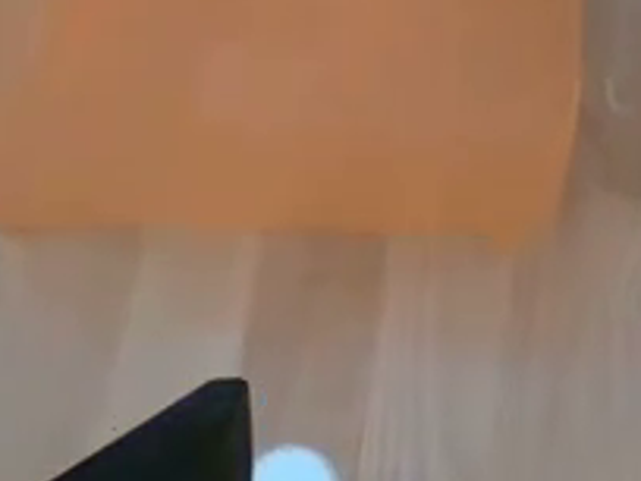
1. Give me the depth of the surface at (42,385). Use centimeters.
Roughly 37.4 centimeters from the viewpoint.
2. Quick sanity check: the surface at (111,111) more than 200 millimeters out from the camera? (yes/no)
yes
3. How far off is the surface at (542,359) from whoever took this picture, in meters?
About 0.337 meters.
